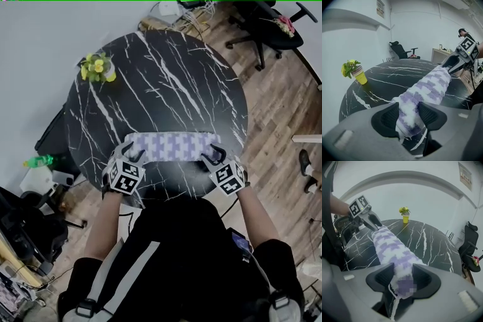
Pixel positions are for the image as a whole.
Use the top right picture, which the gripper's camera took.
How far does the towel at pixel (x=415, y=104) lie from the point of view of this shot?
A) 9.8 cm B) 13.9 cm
A)
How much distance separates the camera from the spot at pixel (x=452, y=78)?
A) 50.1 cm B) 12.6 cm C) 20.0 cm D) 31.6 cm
C)
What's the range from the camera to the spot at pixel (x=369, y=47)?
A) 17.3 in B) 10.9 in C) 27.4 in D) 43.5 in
C)
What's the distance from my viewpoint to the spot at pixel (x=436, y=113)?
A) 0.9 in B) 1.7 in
B)
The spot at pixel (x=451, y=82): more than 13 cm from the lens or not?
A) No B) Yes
B)
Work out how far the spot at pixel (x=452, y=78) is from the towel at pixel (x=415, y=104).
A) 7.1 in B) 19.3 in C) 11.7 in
C)
